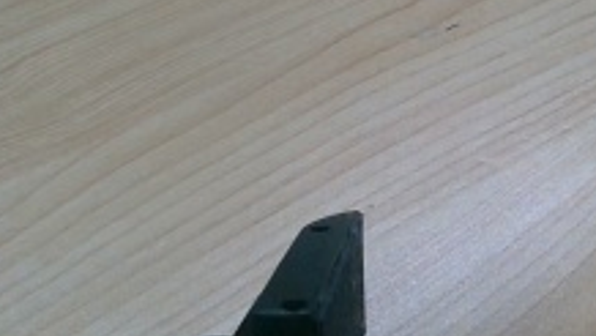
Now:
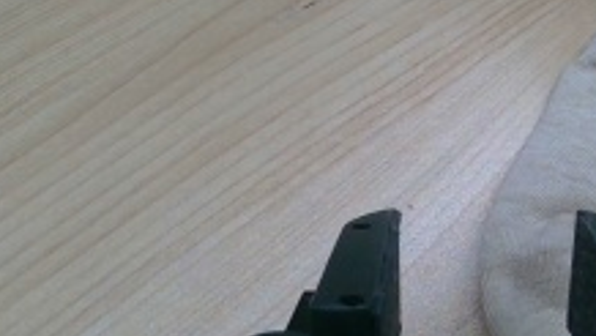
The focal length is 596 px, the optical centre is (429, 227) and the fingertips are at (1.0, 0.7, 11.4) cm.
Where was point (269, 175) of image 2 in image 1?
[418, 183]
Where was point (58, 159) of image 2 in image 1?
[215, 142]
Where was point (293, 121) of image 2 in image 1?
[440, 135]
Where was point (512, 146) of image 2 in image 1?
out of view
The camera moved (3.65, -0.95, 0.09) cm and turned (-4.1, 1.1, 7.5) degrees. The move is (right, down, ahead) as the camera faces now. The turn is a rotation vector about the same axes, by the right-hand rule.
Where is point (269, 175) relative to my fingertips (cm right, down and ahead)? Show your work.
Same point in image 1: (418, 183)
Lens distortion: small
Without the rotation = (418, 183) rotated by (4.1, -1.1, -7.5) degrees = (398, 142)
Shift in x = 398 - 269 = 129 px
Pixels from centre = 398 - 429 = -31 px
Depth = (focal length · move right - pixels from centre · move ahead) / shift = (596 · 3.65 - (-31) · 0.09) / 129 = (2175.4 - (-2.79)) / 129 = 2178.19 / 129 = 16.9 cm
Right of the camera = (x - centre x) · depth / focal length = (269 - 429) · 16.9 / 596 = -4.5 cm
Down from the camera = (y - centre y) · depth / focal length = (175 - 227) · 16.9 / 596 = -1.5 cm
From the fingertips = (right, down, depth) - fingertips = (-4.5, -1.5, 16.9) - (1.0, 0.7, 11.4) = (-5.5, -2.2, 5.5) cm
Between the fingers? no
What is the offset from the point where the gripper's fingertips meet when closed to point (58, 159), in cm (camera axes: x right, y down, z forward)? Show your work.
Same point in image 1: (215, 142)
Lens distortion: small
Without the rotation = (215, 142) rotated by (4.1, -1.1, -7.5) degrees = (187, 127)
Shift in x = 187 - 58 = 129 px
Pixels from centre = 187 - 429 = -242 px
Depth = (focal length · move right - pixels from centre · move ahead) / shift = (596 · 3.65 - (-242) · 0.09) / 129 = (2175.4 - (-21.78)) / 129 = 2197.18 / 129 = 17.0 cm
Right of the camera ≈ -10.7 cm
Down from the camera ≈ -2.0 cm
From the fingertips = (right, down, depth) - fingertips = (-10.7, -2.0, 17.0) - (1.0, 0.7, 11.4) = (-11.7, -2.7, 5.6) cm
Between the fingers? no
